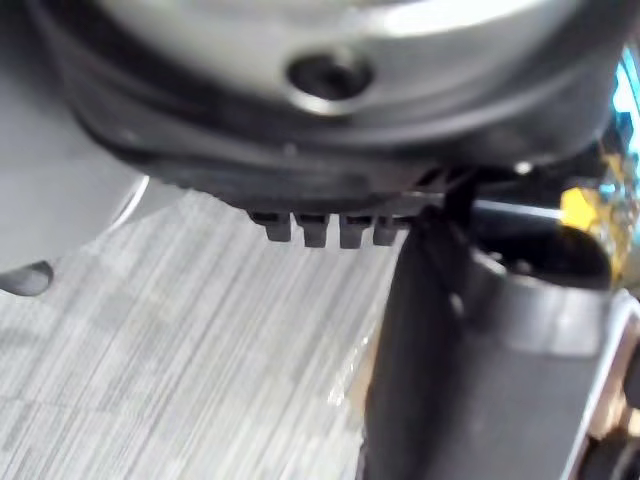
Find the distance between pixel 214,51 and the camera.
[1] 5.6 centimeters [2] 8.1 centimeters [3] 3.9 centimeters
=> 3
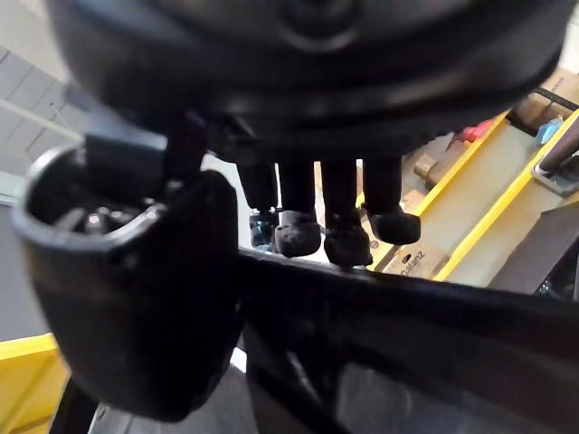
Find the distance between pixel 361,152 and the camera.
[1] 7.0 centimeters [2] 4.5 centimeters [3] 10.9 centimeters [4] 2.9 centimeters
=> 1
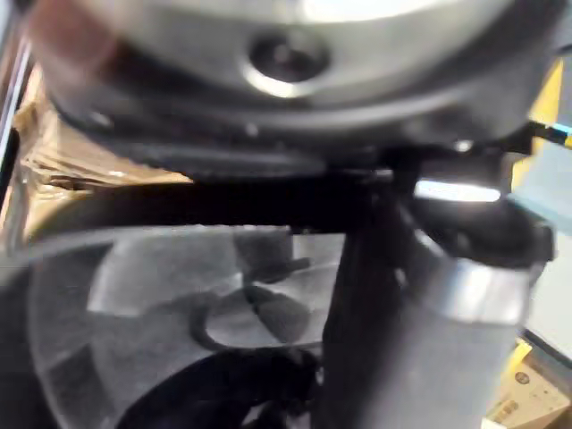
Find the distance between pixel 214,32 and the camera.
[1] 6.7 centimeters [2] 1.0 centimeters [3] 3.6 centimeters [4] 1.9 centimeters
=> 3
